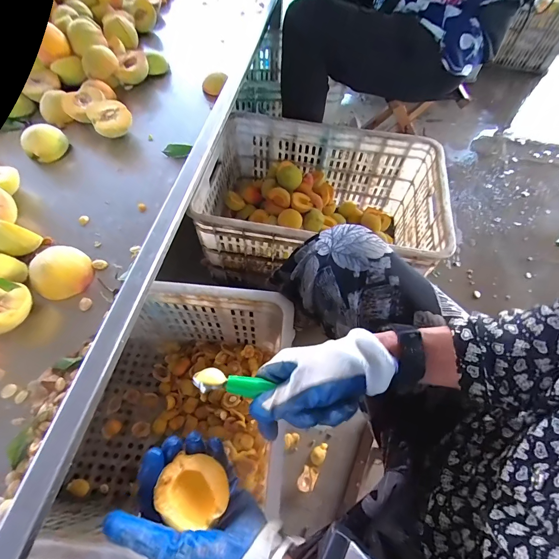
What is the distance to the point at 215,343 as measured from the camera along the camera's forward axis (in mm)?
705

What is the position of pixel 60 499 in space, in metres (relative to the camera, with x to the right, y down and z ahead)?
(-0.401, 0.403, 0.568)

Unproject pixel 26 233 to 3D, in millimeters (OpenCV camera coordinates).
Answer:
(-305, -56, 374)

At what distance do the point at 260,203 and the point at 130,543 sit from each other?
0.705 meters

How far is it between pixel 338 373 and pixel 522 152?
4.419 feet

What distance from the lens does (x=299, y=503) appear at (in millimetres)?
590

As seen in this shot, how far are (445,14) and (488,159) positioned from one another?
1.969 feet

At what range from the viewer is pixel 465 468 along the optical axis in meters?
0.323

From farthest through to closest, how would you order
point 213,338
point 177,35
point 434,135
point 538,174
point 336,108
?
1. point 434,135
2. point 538,174
3. point 336,108
4. point 177,35
5. point 213,338

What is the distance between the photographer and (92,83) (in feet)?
1.792

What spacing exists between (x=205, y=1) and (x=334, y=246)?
882 mm

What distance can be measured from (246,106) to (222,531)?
96.2cm

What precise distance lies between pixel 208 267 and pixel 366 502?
61.0 cm

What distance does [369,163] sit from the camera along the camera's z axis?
802mm

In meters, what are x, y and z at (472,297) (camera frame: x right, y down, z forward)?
(0.523, 0.048, 0.839)

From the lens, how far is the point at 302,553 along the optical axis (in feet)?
0.939

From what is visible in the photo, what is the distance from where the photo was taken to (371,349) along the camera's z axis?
282 mm

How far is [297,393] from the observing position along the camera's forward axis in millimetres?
270

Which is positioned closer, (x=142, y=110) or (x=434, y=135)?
(x=142, y=110)

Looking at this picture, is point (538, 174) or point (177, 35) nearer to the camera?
point (177, 35)

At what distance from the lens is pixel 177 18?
2.702 feet

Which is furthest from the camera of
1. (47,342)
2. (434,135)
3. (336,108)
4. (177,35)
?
(434,135)

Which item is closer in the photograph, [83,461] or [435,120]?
[83,461]
